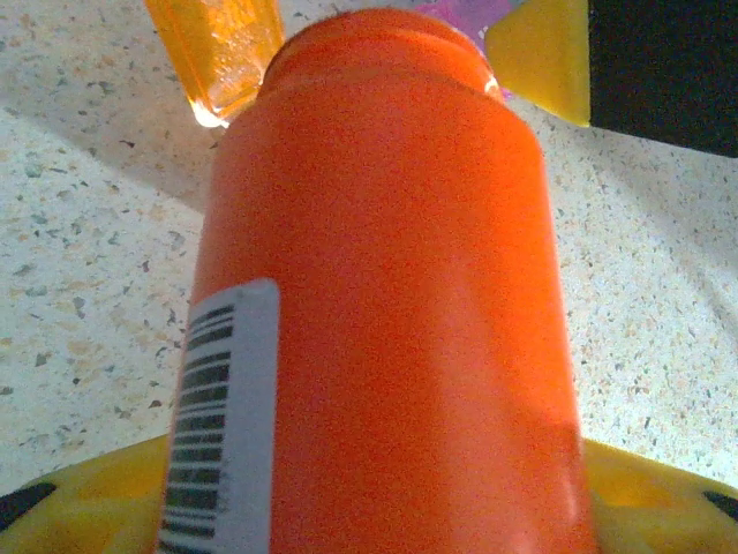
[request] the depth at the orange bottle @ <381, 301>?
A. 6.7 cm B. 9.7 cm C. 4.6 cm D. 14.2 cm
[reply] C
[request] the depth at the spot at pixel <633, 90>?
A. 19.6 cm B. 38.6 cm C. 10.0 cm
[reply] C
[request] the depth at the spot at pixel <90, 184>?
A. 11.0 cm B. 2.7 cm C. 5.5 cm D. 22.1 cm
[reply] A
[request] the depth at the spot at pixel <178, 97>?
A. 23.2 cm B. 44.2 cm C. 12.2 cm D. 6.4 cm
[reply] C
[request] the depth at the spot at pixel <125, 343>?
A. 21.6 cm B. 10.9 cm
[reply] B
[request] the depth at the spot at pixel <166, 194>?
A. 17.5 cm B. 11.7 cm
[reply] B
